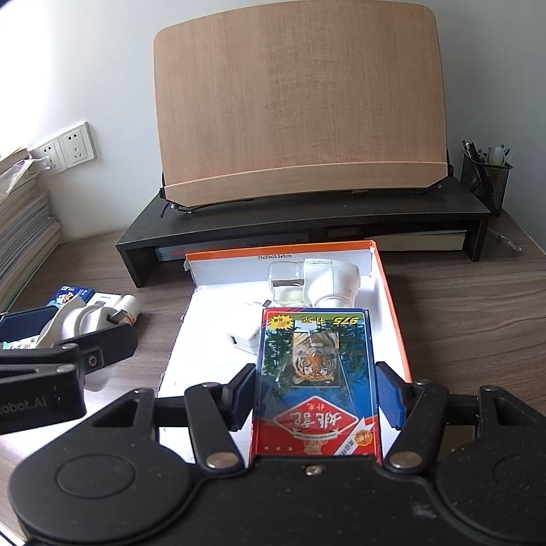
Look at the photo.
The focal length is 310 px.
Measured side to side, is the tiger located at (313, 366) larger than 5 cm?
No
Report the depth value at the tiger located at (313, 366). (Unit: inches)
Approximately 5.3 in
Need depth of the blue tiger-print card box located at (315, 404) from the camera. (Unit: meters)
Approximately 0.123 m
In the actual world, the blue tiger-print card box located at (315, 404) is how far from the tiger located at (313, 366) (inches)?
Approximately 0.7 in
